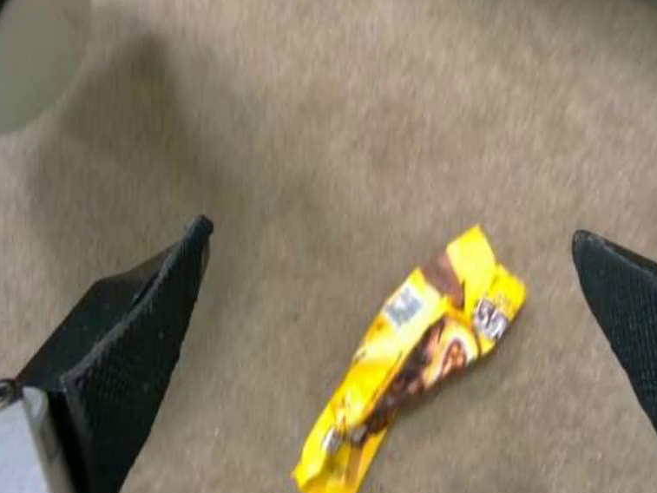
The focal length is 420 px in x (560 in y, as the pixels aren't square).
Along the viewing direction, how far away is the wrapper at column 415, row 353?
12.1 inches
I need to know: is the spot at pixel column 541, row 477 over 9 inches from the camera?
yep
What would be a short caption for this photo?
Yellow snack wrapper on carpet between gripper fingers
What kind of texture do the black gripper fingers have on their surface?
Fine ridges
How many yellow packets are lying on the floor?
One
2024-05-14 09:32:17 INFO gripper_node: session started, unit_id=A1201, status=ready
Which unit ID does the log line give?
The log line gives the unit ID as A1201.
